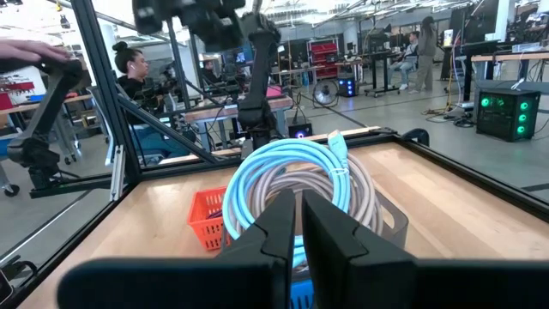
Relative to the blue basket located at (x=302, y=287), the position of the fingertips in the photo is higher.
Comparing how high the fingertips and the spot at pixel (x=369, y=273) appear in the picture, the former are higher.
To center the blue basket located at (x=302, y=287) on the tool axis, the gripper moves 1.7 centimetres right and 15.9 centimetres down.
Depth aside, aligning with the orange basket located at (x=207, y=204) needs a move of 12.7 centimetres left and 20.1 centimetres down.
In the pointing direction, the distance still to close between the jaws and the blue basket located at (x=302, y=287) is 10.9 centimetres.
